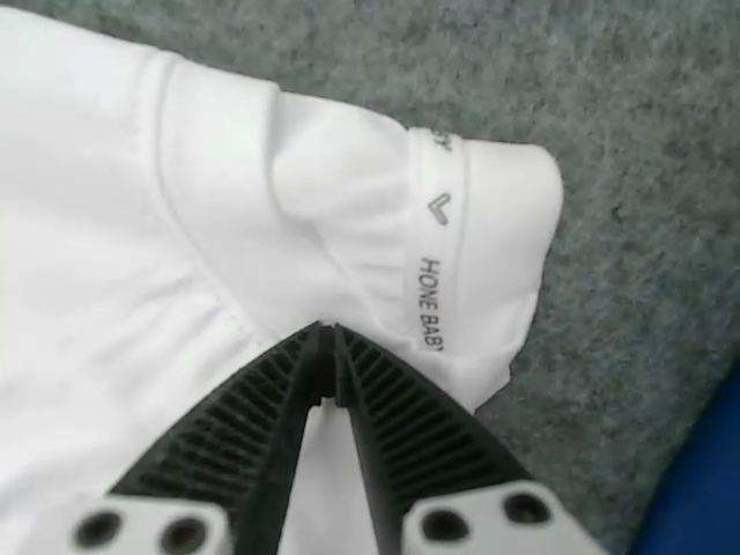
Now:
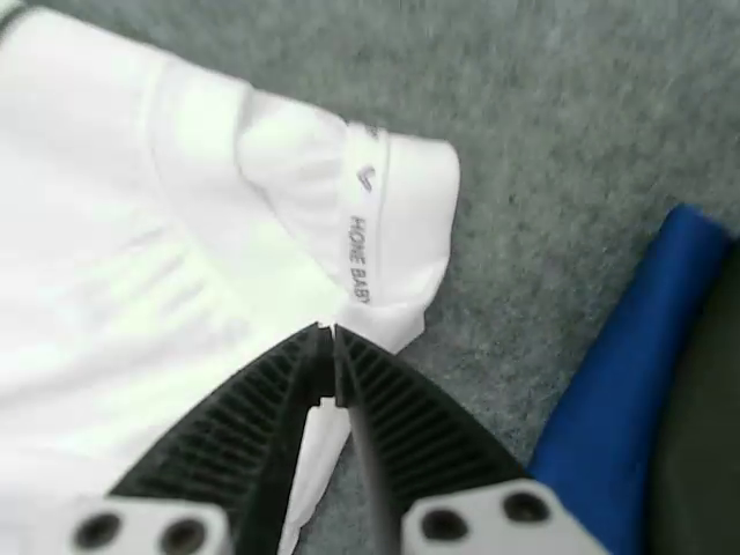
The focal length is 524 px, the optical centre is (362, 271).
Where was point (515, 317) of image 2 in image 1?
[619, 360]
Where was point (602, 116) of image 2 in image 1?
[735, 94]
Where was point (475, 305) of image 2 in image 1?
[570, 348]
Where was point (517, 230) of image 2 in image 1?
[623, 252]
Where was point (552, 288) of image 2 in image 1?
[667, 322]
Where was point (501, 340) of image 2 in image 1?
[602, 389]
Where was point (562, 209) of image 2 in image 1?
[682, 220]
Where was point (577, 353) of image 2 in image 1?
[698, 399]
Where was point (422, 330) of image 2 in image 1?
[506, 381]
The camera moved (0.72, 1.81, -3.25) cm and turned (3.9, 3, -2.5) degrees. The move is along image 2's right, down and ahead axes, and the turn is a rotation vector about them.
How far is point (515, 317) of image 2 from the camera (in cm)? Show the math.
Same point in image 1: (619, 360)
Lens distortion: small
With the camera's turn undone = (619, 360) rotated by (-3.9, -3, 2.5) degrees = (584, 405)
Parallax in y = 405 - 317 = 88 px
Pixels from centre = 405 - 271 = 134 px
Depth = (focal length × move down - pixels from centre × move ahead) / parallax = (524 × 1.81 - 134 × (-3.25)) / 88 = (948.44 - (-435.5)) / 88 = 1383.94 / 88 = 15.7 cm
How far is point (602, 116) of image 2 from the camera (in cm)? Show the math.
Same point in image 1: (735, 94)
Lens distortion: small
With the camera's turn undone = (735, 94) rotated by (-3.9, -3, 2.5) degrees = (695, 153)
Parallax in x = 695 - 602 = 93 px
Pixels from centre = 695 - 362 = 333 px
Depth = (focal length × move right - pixels from centre × move ahead) / parallax = (524 × 0.72 - 333 × (-3.25)) / 93 = (377.28 - (-1082.25)) / 93 = 1459.53 / 93 = 15.7 cm
